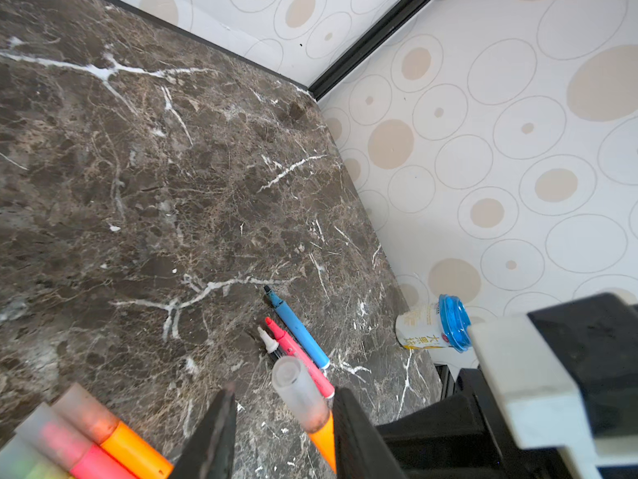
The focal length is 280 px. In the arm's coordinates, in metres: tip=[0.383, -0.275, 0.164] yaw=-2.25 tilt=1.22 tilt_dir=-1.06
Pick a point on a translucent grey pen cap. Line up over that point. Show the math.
Translucent grey pen cap: pixel (292, 381)
Spot straight below the gripper: (129, 423)
Error right in the image ≈ 0.014 m
Error up in the image ≈ 0.009 m
Image right, in the arm's axes = (cos(yaw), sin(yaw)) = (cos(-2.25), sin(-2.25)) = (-0.628, -0.778)
Image up, in the arm's axes = (-sin(yaw), cos(yaw)) = (0.778, -0.628)
Move = error right × image right + error up × image up = 0.014 × (-0.628, -0.778) + 0.009 × (0.778, -0.628) = (-0.002, -0.017) m
New position = tip + move = (0.383, -0.275) + (-0.002, -0.017) = (0.381, -0.292) m
Distance to move = √((-0.002)² + (-0.017)²) = 0.017 m
Already lined up (within 0.02 m)? 0.017 < 0.02, so yes
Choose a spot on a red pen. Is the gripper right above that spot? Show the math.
Red pen: pixel (292, 348)
Spot straight below the gripper: (129, 423)
Error right in the image ≈ 0.148 m
Error up in the image ≈ 0.071 m
Image right, in the arm's axes = (cos(yaw), sin(yaw)) = (cos(-2.25), sin(-2.25)) = (-0.628, -0.778)
Image up, in the arm's axes = (-sin(yaw), cos(yaw)) = (0.778, -0.628)
Move = error right × image right + error up × image up = 0.148 × (-0.628, -0.778) + 0.071 × (0.778, -0.628) = (-0.038, -0.160) m
New position = tip + move = (0.383, -0.275) + (-0.038, -0.160) = (0.345, -0.435) m
Distance to move = √((-0.038)² + (-0.160)²) = 0.164 m
Lined up (within 0.02 m)? 0.164 ≥ 0.02, so no
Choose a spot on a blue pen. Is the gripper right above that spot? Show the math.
Blue pen: pixel (286, 314)
Spot straight below the gripper: (129, 423)
Error right in the image ≈ 0.140 m
Error up in the image ≈ 0.105 m
Image right, in the arm's axes = (cos(yaw), sin(yaw)) = (cos(-2.25), sin(-2.25)) = (-0.628, -0.778)
Image up, in the arm's axes = (-sin(yaw), cos(yaw)) = (0.778, -0.628)
Move = error right × image right + error up × image up = 0.140 × (-0.628, -0.778) + 0.105 × (0.778, -0.628) = (-0.006, -0.175) m
New position = tip + move = (0.383, -0.275) + (-0.006, -0.175) = (0.377, -0.450) m
Distance to move = √((-0.006)² + (-0.175)²) = 0.175 m
Lined up (within 0.02 m)? 0.175 ≥ 0.02, so no
